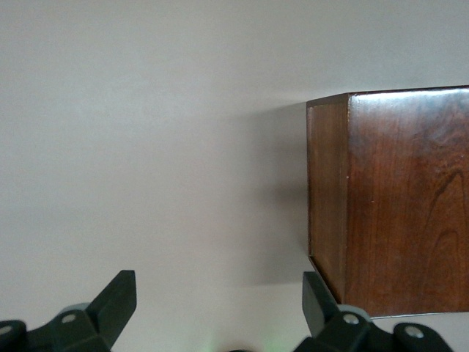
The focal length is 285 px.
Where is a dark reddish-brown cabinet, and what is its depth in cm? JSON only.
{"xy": [396, 205], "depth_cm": 40.5}
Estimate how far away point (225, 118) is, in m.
0.586
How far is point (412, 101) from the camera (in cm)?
37.7
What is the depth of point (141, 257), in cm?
64.4
